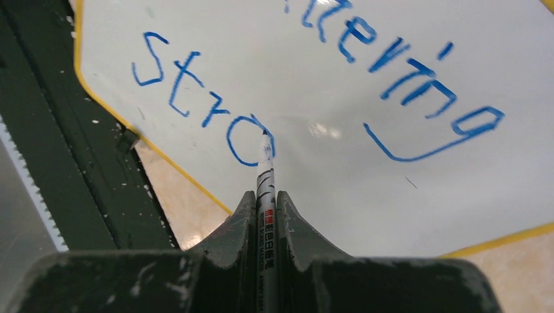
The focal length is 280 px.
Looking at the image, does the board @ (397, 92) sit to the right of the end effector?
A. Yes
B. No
A. Yes
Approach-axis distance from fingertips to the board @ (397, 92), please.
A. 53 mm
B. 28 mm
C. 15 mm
A. 53 mm
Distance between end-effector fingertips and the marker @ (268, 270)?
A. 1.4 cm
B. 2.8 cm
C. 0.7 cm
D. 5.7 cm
D. 5.7 cm
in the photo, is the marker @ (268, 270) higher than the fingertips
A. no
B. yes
A. no
